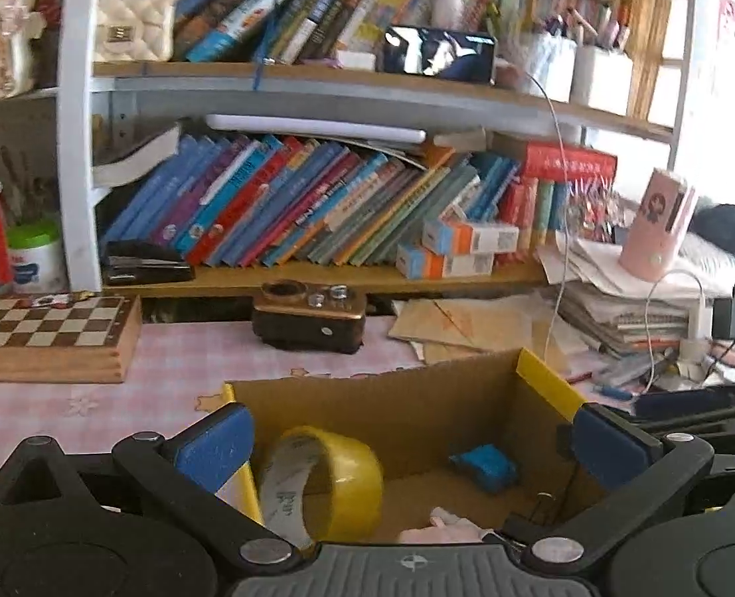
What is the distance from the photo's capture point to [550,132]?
37.82 inches

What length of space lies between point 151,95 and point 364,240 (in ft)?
1.45

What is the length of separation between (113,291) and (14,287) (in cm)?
18.7

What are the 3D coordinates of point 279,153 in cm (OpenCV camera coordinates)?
(-12.4, -19.9, 65.9)

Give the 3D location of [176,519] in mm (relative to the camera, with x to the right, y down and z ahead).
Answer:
(-31, 35, 70)

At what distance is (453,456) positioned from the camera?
15.86 inches

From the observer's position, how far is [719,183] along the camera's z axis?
1152 millimetres

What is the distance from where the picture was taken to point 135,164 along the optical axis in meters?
0.57

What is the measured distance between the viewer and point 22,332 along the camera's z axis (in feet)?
1.51

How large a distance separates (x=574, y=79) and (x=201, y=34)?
528 millimetres

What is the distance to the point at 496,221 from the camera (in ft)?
2.51

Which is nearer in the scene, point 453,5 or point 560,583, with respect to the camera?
point 560,583

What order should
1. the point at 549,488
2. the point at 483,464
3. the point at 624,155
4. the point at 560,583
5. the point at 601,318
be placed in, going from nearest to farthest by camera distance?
1. the point at 560,583
2. the point at 549,488
3. the point at 483,464
4. the point at 601,318
5. the point at 624,155

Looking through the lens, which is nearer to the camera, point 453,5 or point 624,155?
point 453,5

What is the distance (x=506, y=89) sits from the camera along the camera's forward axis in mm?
619

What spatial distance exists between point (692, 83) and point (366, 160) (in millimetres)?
588

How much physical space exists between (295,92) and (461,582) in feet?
2.42

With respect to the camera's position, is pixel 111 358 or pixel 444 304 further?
pixel 444 304

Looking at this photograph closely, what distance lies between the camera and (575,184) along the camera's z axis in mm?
810

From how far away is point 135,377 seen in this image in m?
0.49

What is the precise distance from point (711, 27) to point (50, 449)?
4.963 ft

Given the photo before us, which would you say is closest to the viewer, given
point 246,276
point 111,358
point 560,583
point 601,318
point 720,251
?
point 560,583

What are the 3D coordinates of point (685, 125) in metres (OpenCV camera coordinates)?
(0.546, -0.303, 0.695)
